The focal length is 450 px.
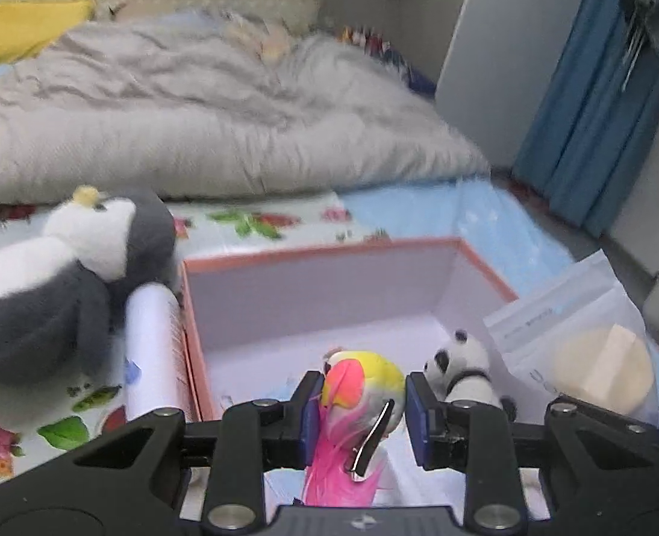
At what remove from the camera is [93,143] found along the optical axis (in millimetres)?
572

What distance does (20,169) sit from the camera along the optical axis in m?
0.519

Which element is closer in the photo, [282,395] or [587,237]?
[282,395]

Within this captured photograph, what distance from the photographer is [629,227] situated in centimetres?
198.3

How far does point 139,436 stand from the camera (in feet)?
0.279

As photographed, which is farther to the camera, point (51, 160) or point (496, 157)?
point (496, 157)

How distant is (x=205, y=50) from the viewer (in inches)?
35.24

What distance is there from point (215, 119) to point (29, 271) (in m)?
0.416

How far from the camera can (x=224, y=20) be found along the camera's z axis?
1046mm

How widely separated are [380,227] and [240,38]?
0.674 m

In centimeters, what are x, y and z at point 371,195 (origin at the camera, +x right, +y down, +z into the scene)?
(7.3, -12.7, 77.8)

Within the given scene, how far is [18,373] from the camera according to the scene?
1.038ft

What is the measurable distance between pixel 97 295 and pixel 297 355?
0.220m

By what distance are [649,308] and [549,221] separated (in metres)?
0.703

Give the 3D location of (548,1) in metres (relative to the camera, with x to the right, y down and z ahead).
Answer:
(1.008, -1.283, 1.686)

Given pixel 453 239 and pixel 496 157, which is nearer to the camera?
pixel 453 239

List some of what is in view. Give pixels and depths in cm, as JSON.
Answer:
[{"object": "small pink-and-yellow plush toy", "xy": [361, 391], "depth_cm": 13.9}, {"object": "open pink-rimmed box", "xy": [319, 255], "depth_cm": 44.4}, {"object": "floral sheet", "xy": [6, 436], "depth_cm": 32.5}, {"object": "penguin plush", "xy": [60, 286], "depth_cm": 36.3}, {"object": "small panda plush", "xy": [461, 367], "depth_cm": 42.8}]

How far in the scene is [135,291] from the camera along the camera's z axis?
0.442m
